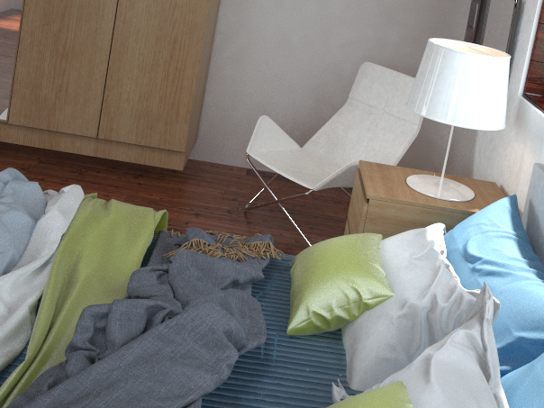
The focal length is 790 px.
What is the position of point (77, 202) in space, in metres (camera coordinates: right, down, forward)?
(-0.66, -0.02, 2.81)

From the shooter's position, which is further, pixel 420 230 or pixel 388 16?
pixel 388 16

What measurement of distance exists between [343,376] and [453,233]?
2.51 ft

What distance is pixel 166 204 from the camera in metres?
3.99

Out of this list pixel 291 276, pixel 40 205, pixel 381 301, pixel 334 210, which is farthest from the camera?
pixel 334 210

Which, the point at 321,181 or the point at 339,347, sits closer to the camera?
the point at 339,347

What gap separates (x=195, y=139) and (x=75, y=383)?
282cm

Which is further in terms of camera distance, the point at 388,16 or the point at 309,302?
the point at 388,16

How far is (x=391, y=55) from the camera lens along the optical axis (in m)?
4.43

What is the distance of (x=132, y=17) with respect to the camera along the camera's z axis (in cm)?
382

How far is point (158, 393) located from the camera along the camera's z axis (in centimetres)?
183

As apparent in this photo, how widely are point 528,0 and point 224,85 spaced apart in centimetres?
188

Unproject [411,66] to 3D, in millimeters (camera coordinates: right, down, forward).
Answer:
(798, -775, 4453)

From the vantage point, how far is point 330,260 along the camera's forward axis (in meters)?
2.50

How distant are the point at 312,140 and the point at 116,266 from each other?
1.85m

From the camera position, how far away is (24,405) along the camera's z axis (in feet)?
5.71

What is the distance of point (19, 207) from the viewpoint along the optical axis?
2719 mm

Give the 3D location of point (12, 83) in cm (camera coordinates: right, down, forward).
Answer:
(-128, -59, 397)

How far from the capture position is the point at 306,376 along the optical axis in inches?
88.1

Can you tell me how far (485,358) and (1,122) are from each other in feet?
9.58

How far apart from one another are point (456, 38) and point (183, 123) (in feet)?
5.37

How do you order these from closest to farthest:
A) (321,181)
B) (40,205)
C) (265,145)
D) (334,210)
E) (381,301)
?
(381,301) → (40,205) → (321,181) → (265,145) → (334,210)

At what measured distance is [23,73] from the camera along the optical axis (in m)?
3.94
